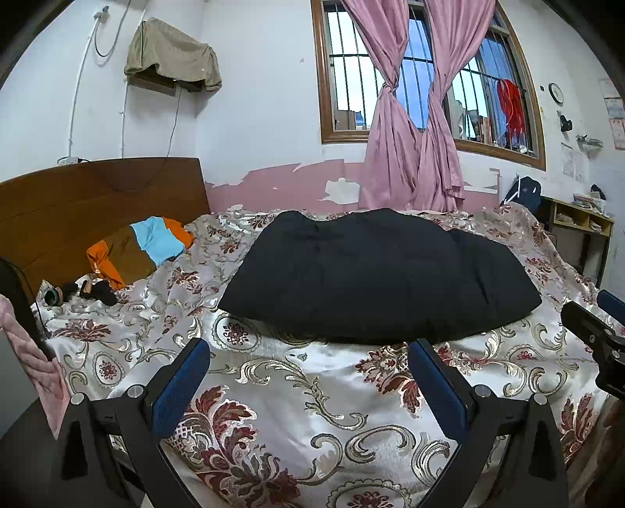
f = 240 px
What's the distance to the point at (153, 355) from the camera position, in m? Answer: 0.273m
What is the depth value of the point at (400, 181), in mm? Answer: 1321mm
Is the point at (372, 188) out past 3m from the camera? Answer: no
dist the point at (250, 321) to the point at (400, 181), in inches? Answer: 51.4in
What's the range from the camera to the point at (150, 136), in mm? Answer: 1066mm
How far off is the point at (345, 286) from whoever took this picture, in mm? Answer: 330mm
